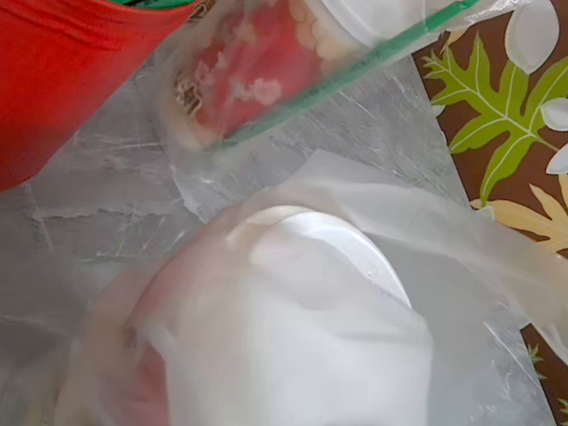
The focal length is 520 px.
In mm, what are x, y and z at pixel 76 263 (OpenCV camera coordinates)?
(-111, 24, 308)

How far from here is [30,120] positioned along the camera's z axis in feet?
0.78

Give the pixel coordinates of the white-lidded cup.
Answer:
(311, 285)

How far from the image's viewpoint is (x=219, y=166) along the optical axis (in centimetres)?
40.7

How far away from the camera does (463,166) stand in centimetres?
76.9

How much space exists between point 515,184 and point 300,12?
1.786ft

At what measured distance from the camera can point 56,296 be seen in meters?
0.29

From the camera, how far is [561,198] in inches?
26.38

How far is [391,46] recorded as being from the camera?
27.9cm

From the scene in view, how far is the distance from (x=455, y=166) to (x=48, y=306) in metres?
0.57

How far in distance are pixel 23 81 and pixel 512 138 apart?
0.66 m

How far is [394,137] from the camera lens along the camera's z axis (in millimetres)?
625

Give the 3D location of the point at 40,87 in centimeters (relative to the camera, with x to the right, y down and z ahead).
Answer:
(-9.4, -4.7, 21.5)

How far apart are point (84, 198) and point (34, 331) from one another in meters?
0.08

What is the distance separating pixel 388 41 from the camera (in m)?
0.28
